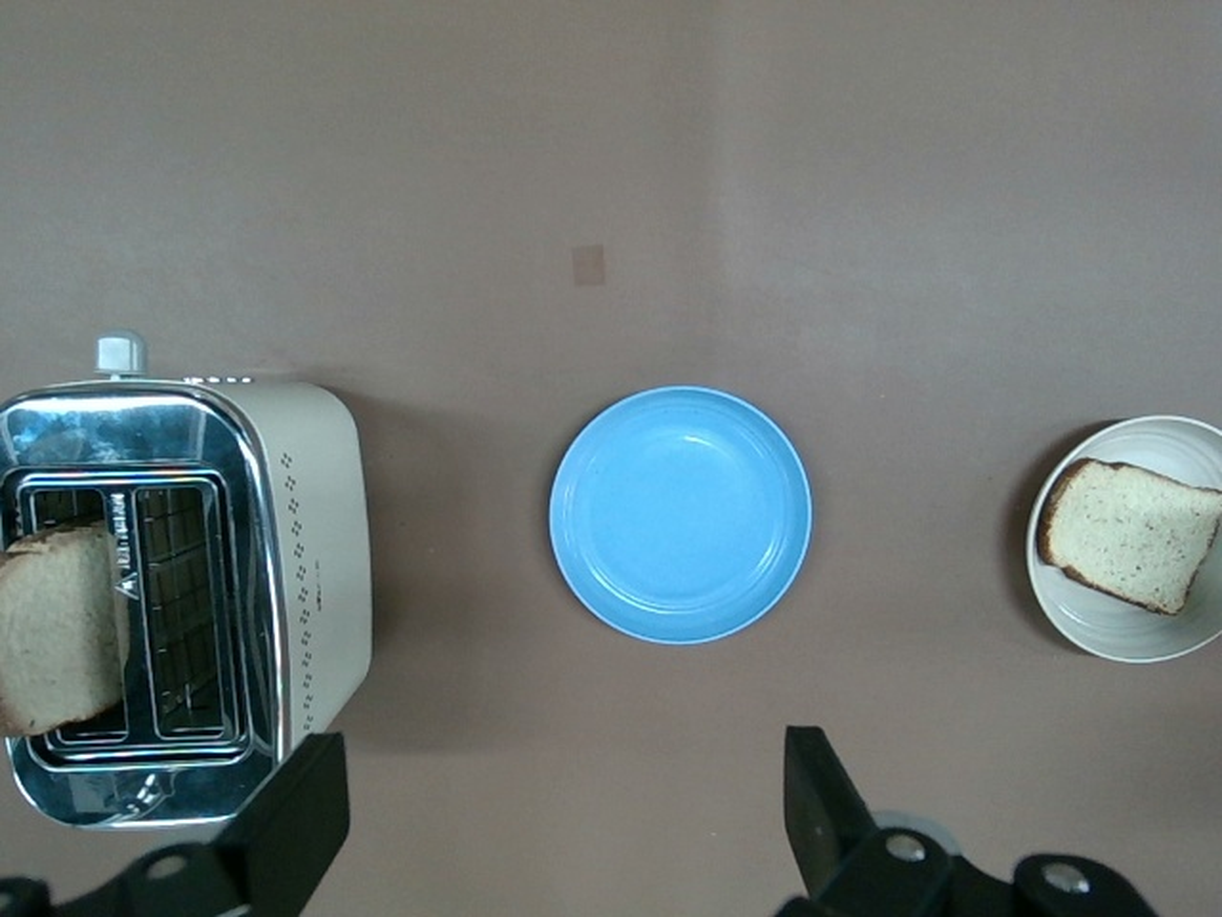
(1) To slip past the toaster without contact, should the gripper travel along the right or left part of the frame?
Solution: Right
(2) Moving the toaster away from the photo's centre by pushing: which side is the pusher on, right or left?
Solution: Right
